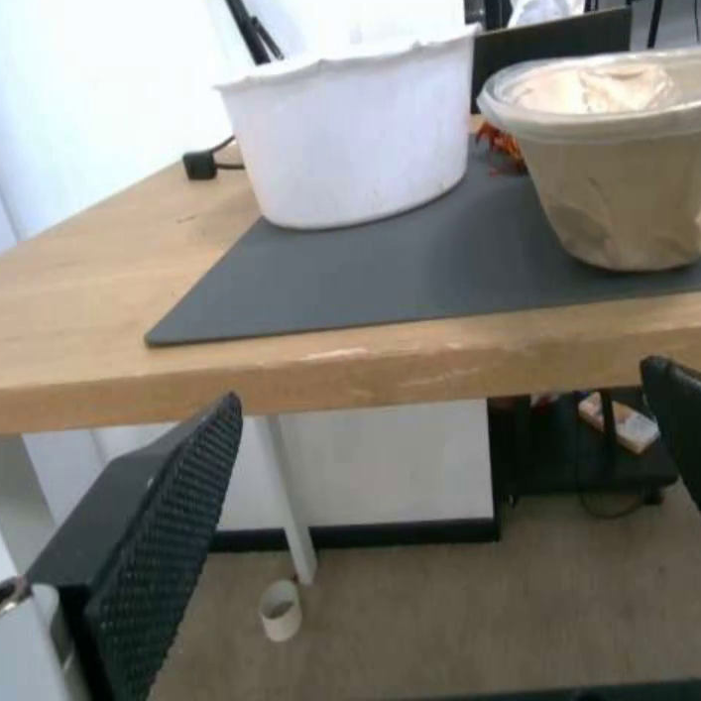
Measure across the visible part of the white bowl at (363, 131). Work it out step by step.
Physical size ≈ 17.4 cm
Opposite edges: (244, 158), (468, 109)
Size in pixels = √((468 - 244)² + (158 - 109)²) = 229 px
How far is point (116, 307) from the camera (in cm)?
31.7
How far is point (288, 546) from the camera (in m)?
1.180
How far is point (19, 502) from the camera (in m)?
0.415
